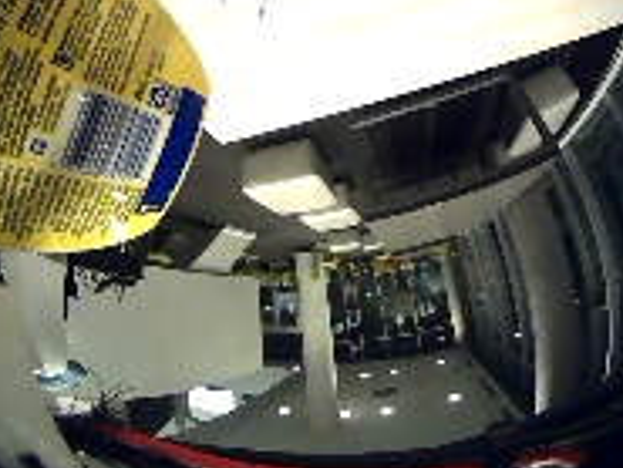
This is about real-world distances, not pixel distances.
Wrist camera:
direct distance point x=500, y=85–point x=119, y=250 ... 218 cm
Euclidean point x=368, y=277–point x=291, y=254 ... 167 cm
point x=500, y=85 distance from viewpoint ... 117 cm
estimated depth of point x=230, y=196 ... 237 cm
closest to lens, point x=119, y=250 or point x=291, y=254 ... point x=119, y=250
